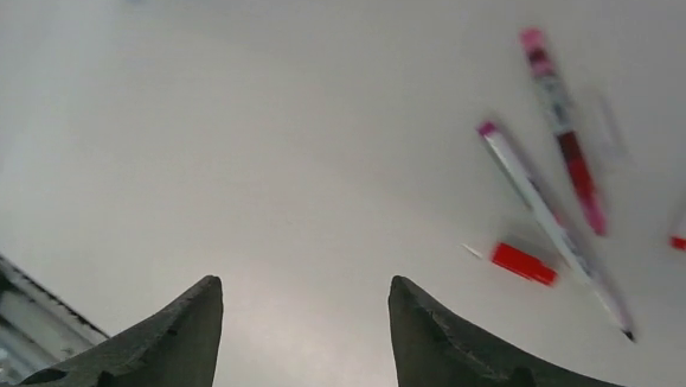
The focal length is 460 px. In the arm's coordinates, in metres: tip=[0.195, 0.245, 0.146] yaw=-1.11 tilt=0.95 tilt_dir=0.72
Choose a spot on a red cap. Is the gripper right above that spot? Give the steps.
Red cap: pixel (513, 259)
Spot straight below the gripper: (382, 258)
Gap right in the picture ≈ 0.072 m
Gap up in the picture ≈ 0.001 m
Picture right, in the arm's axes = (cos(yaw), sin(yaw)) = (cos(-1.11), sin(-1.11)) = (0.445, -0.896)
Picture up, in the arm's axes = (-sin(yaw), cos(yaw)) = (0.896, 0.445)
Move = gap right * picture right + gap up * picture up = 0.072 * (0.445, -0.896) + 0.001 * (0.896, 0.445) = (0.033, -0.064) m
New position = tip + move = (0.195, 0.245) + (0.033, -0.064) = (0.228, 0.181) m
Distance to move = sqrt(0.033^2 + (-0.064)^2) = 0.072 m
Lined up (within 0.02 m)? 0.072 >= 0.02, so no
